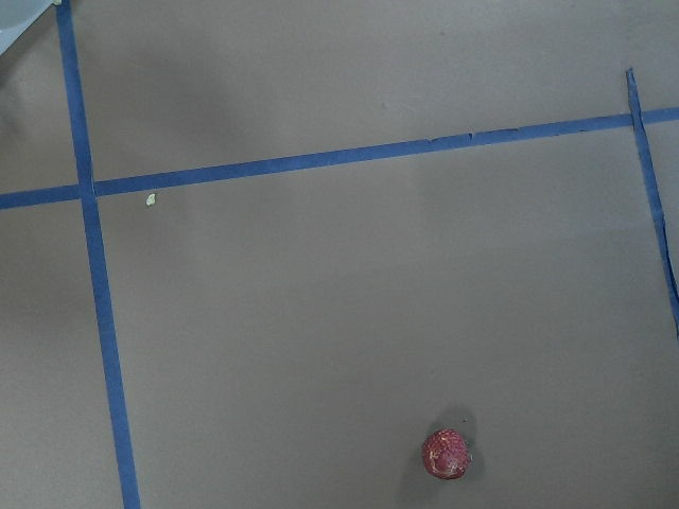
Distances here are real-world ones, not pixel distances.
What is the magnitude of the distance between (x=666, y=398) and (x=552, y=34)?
0.929 feet

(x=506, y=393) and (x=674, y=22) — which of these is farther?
(x=674, y=22)

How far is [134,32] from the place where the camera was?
330mm

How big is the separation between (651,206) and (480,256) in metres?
0.142

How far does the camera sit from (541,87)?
1.200 ft

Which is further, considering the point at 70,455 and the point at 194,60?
the point at 194,60

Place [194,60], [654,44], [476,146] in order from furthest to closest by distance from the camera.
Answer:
[654,44]
[476,146]
[194,60]

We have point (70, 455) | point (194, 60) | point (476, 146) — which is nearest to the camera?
point (70, 455)

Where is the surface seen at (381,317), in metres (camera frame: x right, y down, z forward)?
(0.028, 0.041, 0.337)

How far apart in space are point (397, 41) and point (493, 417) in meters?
0.274

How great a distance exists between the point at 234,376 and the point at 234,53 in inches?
8.60

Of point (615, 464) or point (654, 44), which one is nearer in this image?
point (615, 464)

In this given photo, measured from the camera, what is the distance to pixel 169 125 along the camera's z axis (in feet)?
1.078

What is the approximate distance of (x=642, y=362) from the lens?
36.0 cm

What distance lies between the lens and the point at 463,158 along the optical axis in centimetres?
35.4

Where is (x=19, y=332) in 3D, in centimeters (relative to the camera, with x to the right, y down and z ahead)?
(-20.0, 4.7, 30.7)

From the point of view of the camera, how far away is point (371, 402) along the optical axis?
332 mm

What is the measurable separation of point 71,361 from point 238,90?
206mm

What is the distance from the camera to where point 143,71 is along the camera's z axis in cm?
32.9

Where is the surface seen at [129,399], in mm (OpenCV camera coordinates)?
(-133, 90, 313)

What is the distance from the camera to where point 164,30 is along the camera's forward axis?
0.333 meters

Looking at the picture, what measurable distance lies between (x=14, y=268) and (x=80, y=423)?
10.6cm

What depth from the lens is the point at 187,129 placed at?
12.99 inches
